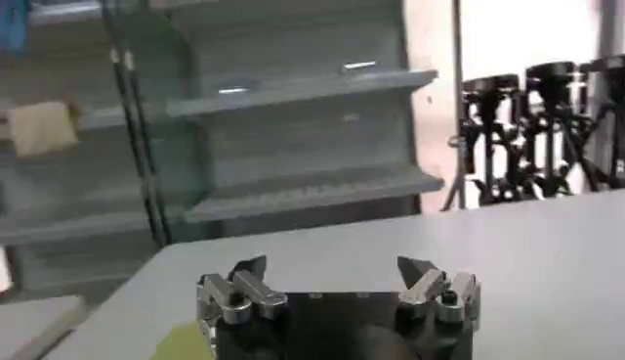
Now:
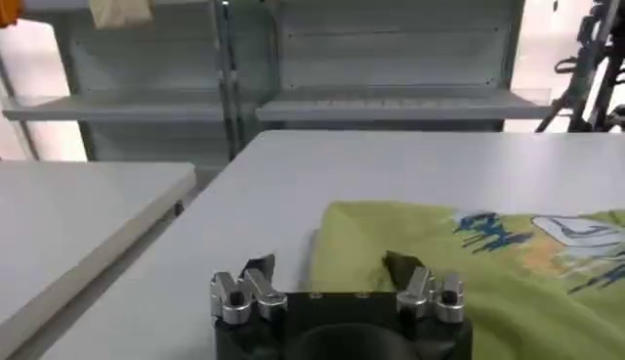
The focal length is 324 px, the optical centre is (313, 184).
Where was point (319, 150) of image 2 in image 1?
[210, 260]
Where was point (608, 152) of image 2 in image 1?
[450, 228]
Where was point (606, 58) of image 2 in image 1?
[481, 134]
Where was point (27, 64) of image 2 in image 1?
out of view
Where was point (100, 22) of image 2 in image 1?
[24, 150]
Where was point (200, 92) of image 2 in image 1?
[134, 199]
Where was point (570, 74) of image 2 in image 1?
[458, 149]
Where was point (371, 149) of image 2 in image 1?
[257, 252]
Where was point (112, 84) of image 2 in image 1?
[43, 201]
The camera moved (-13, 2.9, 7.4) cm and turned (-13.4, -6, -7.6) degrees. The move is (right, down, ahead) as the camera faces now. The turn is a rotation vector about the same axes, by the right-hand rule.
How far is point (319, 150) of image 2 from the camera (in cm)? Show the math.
Same point in image 1: (210, 260)
Lens distortion: small
Corrected for the turn = (210, 260) rotated by (13.4, 6, 7.6) degrees = (244, 171)
Disparity in x = 244 - 319 = -75 px
Pixels from centre = 244 - 313 = -69 px
Depth = (focal length * move right - pixels from centre * move ahead) / disparity = (324 * (-13) - (-69) * 7.4) / (-75) = (-4212 - (-510.6)) / (-75) = -3701.4 / (-75) = 49.4 cm
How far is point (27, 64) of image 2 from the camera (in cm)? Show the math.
Same point in image 1: out of view, so can't triangulate
Depth by eye ~ 167.8 cm
